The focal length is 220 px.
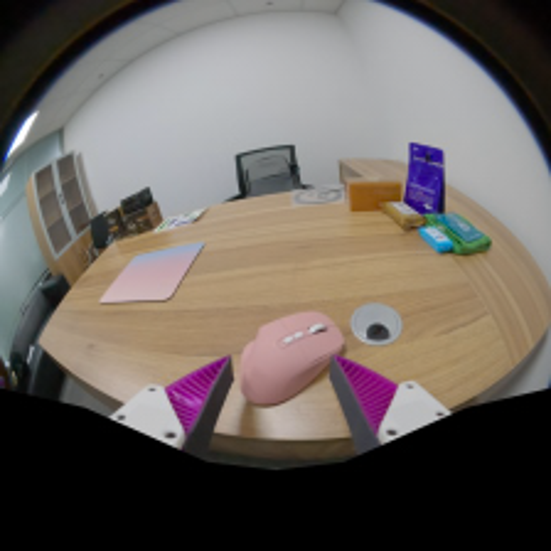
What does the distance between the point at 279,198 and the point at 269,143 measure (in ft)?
3.871

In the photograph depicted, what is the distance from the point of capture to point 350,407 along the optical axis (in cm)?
9.0

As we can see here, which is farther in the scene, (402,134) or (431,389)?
(402,134)

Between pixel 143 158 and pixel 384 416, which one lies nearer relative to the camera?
pixel 384 416

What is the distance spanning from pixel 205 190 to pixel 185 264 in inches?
64.33

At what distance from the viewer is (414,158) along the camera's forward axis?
0.409 m

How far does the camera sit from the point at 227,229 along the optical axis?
0.560 meters

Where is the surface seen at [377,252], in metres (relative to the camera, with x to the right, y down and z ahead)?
(0.184, -0.041, 0.359)

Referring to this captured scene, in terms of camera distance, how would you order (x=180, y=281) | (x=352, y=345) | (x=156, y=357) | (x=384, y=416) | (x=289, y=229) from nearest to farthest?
(x=384, y=416), (x=352, y=345), (x=156, y=357), (x=180, y=281), (x=289, y=229)

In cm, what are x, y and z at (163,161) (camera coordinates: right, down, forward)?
(-107.8, -109.2, 164.2)

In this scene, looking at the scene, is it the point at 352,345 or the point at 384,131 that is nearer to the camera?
the point at 352,345

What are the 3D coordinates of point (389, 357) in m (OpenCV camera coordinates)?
(0.125, 0.091, 0.199)

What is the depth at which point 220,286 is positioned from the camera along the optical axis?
362 millimetres

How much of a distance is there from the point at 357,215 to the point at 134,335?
1.801 ft

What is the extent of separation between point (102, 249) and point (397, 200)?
2.803 metres

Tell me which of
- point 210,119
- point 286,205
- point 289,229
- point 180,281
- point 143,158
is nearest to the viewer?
point 180,281

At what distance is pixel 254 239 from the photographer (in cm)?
47.8

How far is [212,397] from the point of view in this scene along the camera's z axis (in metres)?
0.095

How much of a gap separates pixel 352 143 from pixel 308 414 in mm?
1887

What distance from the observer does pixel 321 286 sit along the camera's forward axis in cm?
31.6

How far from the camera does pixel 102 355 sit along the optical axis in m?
0.261

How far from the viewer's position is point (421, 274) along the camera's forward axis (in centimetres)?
28.8

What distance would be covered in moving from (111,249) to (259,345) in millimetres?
874
